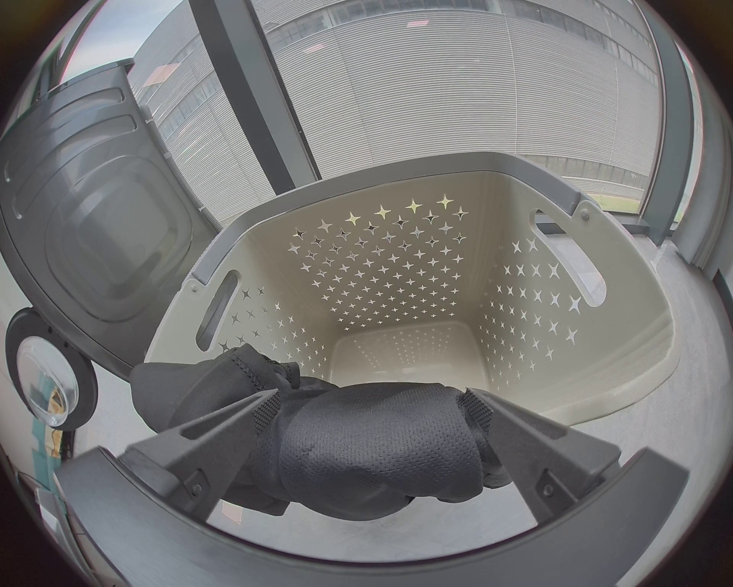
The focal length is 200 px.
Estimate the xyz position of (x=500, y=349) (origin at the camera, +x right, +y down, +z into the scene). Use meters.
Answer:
(0.219, 0.090, 0.280)

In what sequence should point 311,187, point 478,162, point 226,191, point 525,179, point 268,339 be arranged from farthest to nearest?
point 226,191 → point 268,339 → point 311,187 → point 478,162 → point 525,179

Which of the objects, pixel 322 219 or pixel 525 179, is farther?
pixel 322 219

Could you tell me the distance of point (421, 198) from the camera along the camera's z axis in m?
0.233

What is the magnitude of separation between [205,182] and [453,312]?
0.927m

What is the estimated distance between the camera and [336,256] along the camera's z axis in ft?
1.009

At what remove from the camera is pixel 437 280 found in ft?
1.104

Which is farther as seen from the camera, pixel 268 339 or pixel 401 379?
pixel 401 379

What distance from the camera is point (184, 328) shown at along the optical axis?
6.10 inches

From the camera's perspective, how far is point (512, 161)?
159mm

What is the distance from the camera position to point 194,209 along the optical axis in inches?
13.35

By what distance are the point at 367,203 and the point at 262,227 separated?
0.500ft

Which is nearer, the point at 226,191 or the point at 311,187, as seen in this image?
the point at 311,187

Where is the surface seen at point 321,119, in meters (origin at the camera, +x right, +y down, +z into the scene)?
(-0.126, -0.483, 0.432)

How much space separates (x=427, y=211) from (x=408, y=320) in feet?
0.830

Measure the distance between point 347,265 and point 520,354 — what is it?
0.955ft

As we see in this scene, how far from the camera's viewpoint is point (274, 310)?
297mm

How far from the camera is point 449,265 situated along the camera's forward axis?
307mm

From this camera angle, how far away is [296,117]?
420 mm

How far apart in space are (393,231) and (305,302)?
0.203 meters

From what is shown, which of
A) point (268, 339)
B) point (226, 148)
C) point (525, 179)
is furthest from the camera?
point (226, 148)

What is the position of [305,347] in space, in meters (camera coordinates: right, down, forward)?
(-0.116, 0.103, 0.362)

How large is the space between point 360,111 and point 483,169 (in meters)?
0.433
